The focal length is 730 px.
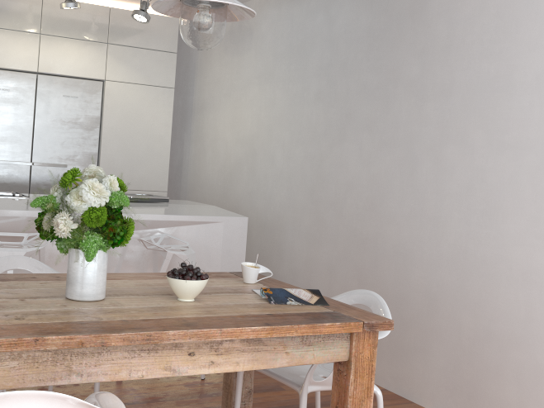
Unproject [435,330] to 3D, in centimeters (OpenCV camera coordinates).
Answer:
(85, 66, 391)

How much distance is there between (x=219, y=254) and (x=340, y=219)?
79 cm

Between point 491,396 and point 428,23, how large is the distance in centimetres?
195

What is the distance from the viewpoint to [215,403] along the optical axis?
12.2ft

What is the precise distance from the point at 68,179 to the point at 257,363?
0.82 meters

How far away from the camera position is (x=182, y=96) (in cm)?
684

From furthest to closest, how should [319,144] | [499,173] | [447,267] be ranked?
1. [319,144]
2. [447,267]
3. [499,173]

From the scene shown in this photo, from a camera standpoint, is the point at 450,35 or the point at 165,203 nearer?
the point at 450,35

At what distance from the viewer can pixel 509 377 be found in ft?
11.4

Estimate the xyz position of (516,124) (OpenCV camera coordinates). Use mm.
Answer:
(1140, -375, 3485)

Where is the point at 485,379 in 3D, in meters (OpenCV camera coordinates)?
(1.02, 0.83, 3.61)

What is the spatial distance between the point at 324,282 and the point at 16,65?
2991 mm

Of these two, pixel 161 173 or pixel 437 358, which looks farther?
pixel 161 173

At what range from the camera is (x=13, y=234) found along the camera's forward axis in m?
3.91

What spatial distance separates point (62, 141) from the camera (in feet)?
19.4

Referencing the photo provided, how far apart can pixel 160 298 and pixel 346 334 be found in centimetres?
64

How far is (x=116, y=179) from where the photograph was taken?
2.41m

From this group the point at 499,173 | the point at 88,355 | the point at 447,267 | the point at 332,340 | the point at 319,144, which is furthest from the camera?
the point at 319,144

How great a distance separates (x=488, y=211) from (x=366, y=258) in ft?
3.18

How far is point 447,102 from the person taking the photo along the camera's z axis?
12.7 ft

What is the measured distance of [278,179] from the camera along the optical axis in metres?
5.30

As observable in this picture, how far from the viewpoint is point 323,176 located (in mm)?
4821
